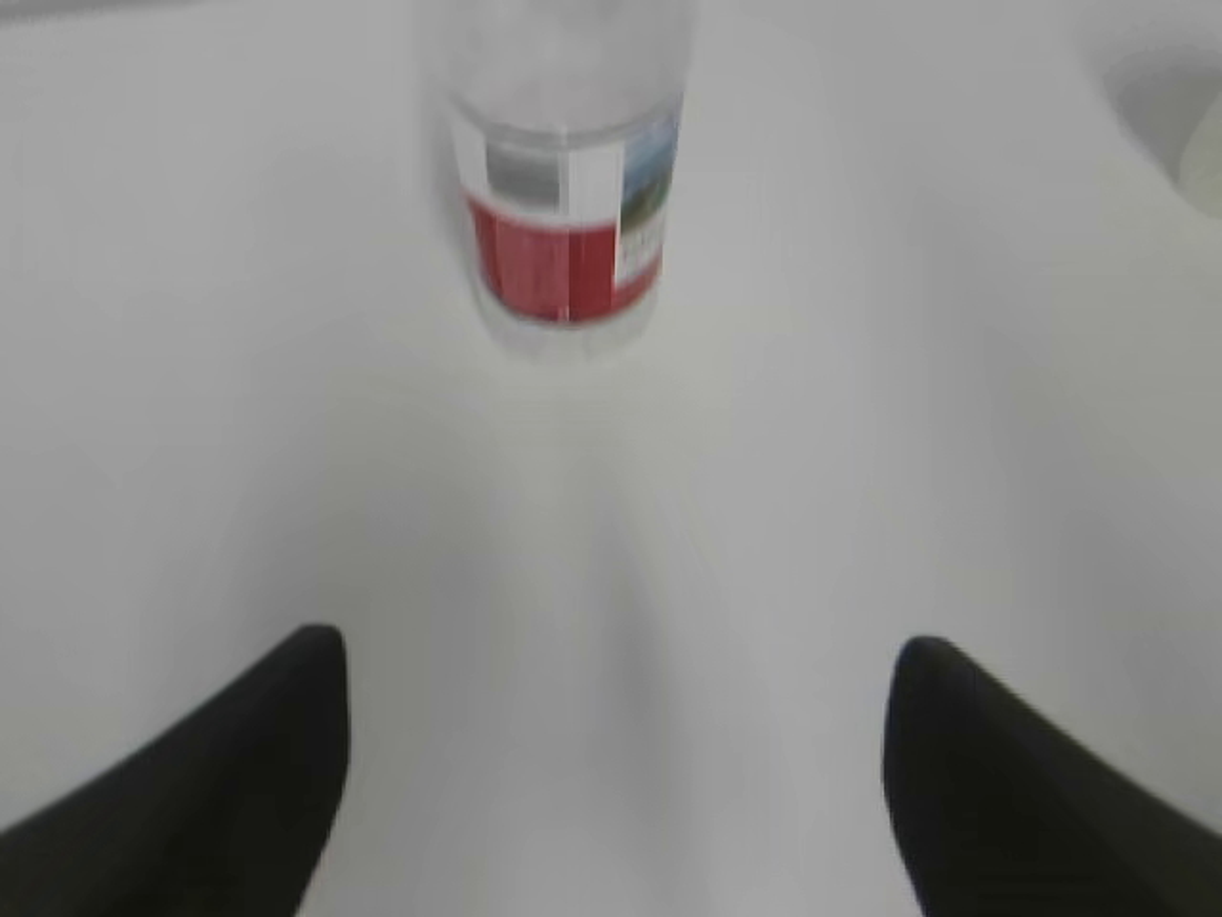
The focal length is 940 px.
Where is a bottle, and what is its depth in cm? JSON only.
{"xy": [562, 90], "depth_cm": 22.6}
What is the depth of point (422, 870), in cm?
25.5
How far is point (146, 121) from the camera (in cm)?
37.6
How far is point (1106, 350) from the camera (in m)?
0.34
